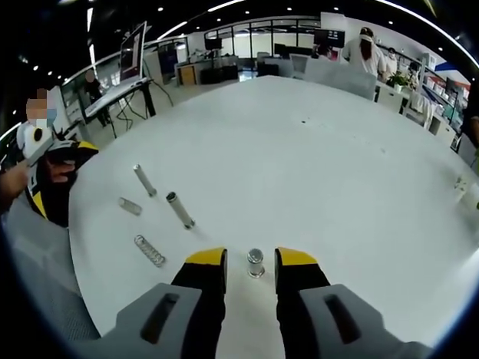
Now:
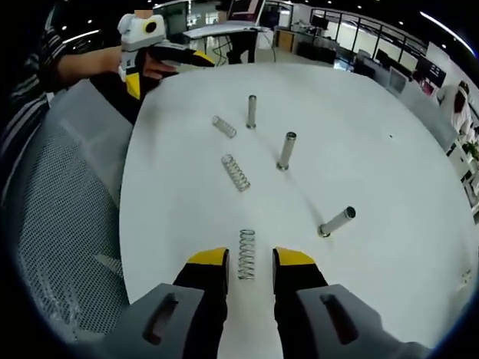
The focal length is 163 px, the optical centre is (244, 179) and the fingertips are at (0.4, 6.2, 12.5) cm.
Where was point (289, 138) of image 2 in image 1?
[170, 200]
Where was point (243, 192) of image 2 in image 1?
[162, 267]
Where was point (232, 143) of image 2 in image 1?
[141, 219]
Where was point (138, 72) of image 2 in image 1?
[40, 189]
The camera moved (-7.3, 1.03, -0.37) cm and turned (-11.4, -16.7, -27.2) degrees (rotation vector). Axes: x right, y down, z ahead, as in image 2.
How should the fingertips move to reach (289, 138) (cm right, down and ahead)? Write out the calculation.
In image 1: (170, 200)
Lens distortion: too large to triangulate
Estimated depth ≈ 16.9 cm
Right of the camera ≈ 4.9 cm
Down from the camera ≈ -4.5 cm
Offset = (right, down, depth) - fingertips = (4.9, -4.5, 16.9) - (0.4, 6.2, 12.5) = (4.5, -10.7, 4.4) cm
Between the fingers? no
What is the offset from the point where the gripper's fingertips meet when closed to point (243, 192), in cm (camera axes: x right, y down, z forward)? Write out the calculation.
In image 1: (162, 267)
Lens distortion: too large to triangulate
Estimated depth ≈ 19.3 cm
Right of the camera = (x - centre x) * depth / focal length = (243 - 244) * 19.3 / 163 = -0.1 cm
Down from the camera = (y - centre y) * depth / focal length = (192 - 179) * 19.3 / 163 = 1.5 cm
Offset = (right, down, depth) - fingertips = (-0.1, 1.5, 19.3) - (0.4, 6.2, 12.5) = (-0.5, -4.7, 6.8) cm
Between the fingers? no
